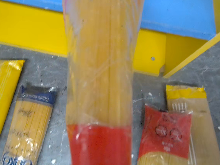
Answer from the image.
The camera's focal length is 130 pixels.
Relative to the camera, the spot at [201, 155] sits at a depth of 252 mm.
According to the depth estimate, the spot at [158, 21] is 190 mm from the camera.
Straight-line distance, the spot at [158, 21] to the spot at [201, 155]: 238 mm.
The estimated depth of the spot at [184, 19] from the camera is 197 mm.
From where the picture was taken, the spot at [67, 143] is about 246 mm away.
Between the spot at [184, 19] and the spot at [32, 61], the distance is 310 mm.
